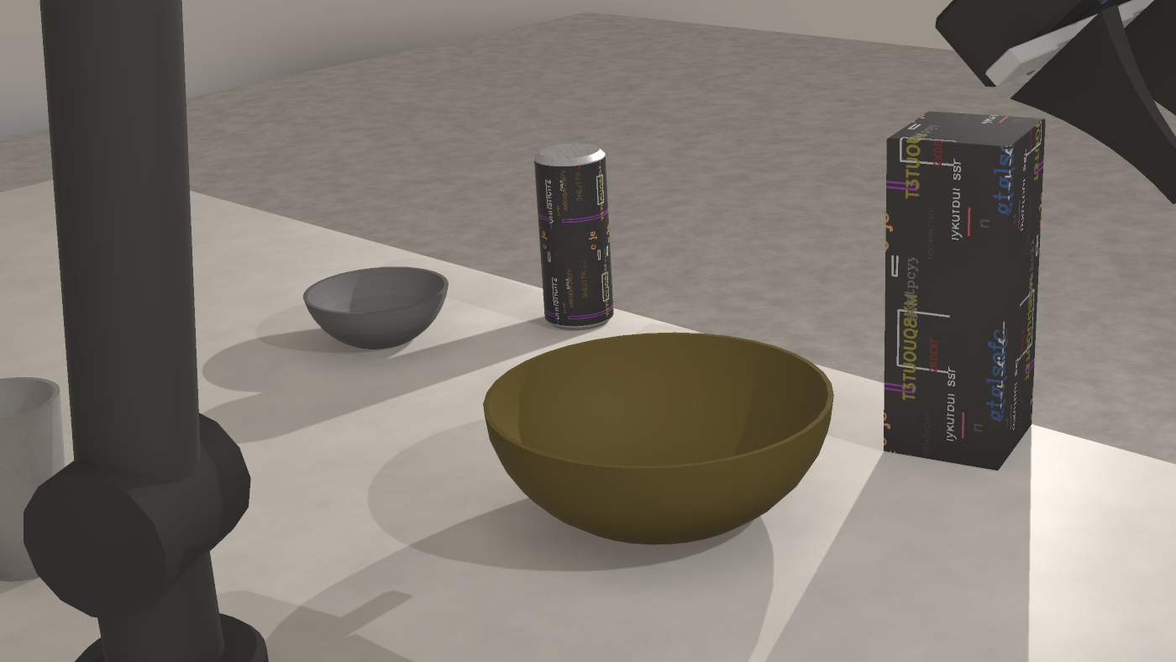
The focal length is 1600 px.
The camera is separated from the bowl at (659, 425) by 0.983 metres.
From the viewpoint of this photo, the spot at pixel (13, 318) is 1.310 metres away.
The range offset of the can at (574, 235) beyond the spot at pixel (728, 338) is 0.205 metres.
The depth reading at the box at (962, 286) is 0.918 metres.
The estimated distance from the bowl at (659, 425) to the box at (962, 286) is 0.201 metres.
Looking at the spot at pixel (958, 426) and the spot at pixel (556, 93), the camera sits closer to the spot at pixel (958, 426).
